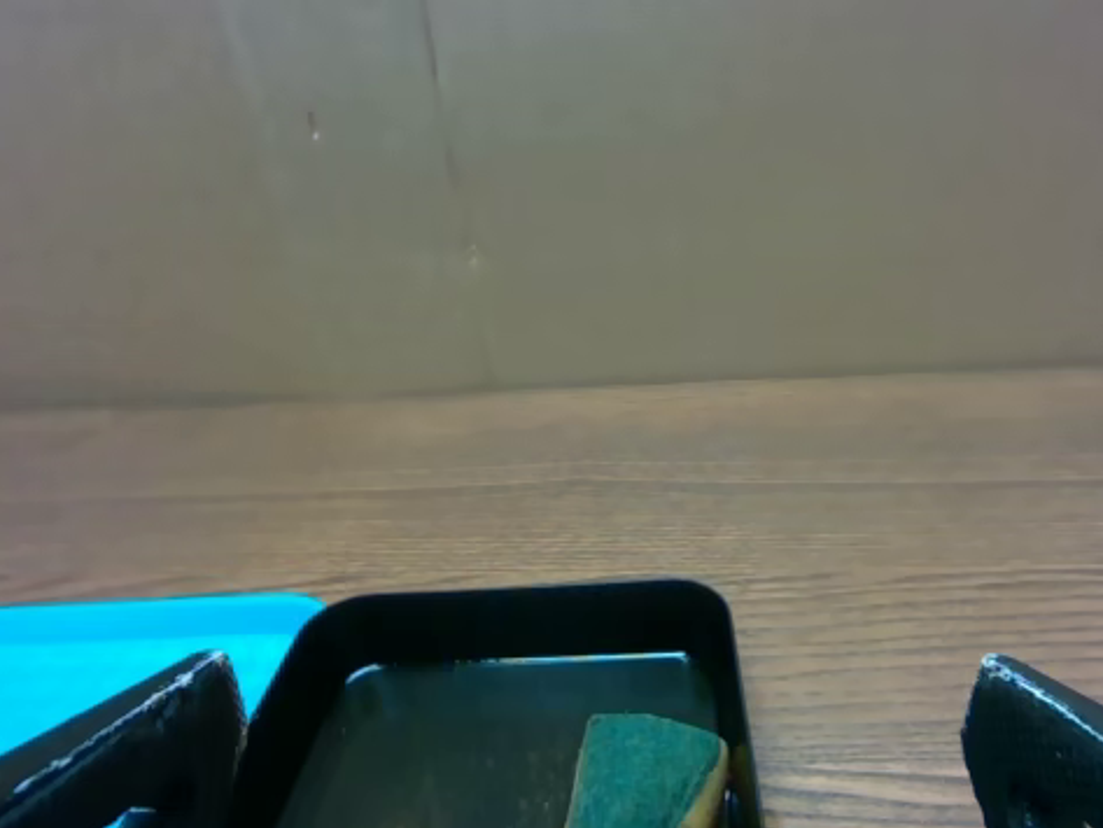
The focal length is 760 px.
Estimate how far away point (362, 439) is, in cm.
59.5
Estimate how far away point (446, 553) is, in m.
0.444
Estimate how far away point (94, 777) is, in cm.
6.9
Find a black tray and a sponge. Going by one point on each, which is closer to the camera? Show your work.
Black tray: at (437, 689), depth ≈ 34.2 cm
Sponge: at (649, 768), depth ≈ 26.1 cm
Comparison: 26.1 < 34.2
Closer: sponge
